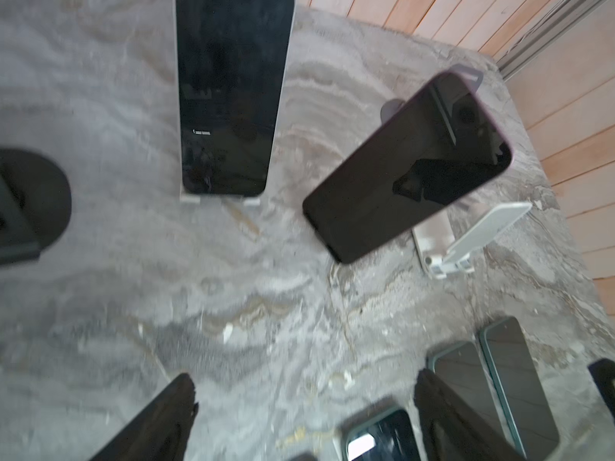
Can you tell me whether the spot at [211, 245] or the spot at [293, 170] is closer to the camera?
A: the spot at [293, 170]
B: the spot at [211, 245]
B
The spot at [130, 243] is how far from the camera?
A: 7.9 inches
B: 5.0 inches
A
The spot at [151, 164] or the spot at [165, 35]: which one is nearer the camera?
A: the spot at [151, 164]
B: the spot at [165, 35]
A
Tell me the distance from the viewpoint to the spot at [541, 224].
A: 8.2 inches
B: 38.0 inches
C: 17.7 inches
C
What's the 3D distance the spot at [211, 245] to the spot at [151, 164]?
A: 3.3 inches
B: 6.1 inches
A
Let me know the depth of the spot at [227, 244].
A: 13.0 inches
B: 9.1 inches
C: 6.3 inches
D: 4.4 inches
B
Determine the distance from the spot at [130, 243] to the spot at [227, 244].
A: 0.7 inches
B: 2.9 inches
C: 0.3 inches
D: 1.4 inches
B
